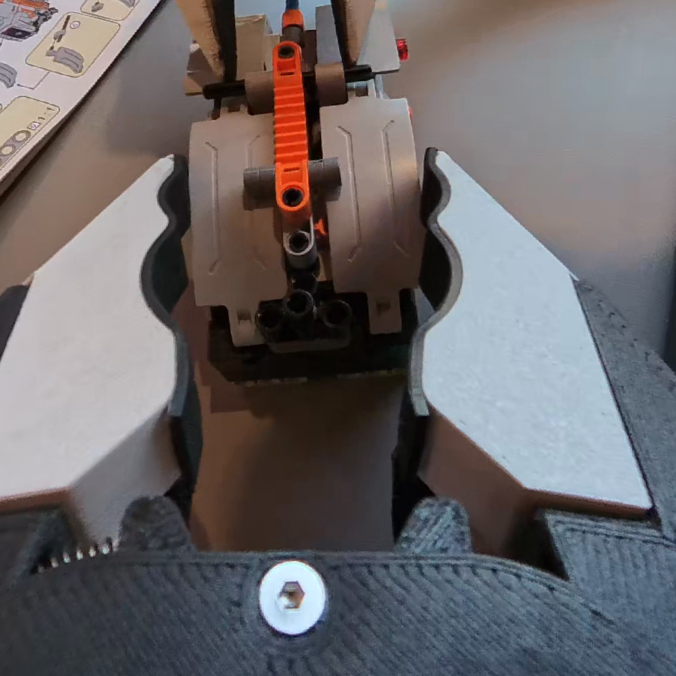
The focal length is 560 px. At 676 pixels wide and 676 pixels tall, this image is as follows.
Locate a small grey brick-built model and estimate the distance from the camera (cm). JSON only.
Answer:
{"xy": [371, 191], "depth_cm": 13.6}

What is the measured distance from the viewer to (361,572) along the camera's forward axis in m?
0.059

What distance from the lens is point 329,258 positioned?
141 mm

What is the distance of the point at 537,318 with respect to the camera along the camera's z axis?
0.088m

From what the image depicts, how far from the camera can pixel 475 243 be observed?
0.327ft

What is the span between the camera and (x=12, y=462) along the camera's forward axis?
2.71 inches

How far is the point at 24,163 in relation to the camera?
21.1 centimetres

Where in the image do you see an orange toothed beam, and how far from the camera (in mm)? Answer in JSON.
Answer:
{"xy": [288, 118], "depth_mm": 135}

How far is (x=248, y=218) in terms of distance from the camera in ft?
0.449
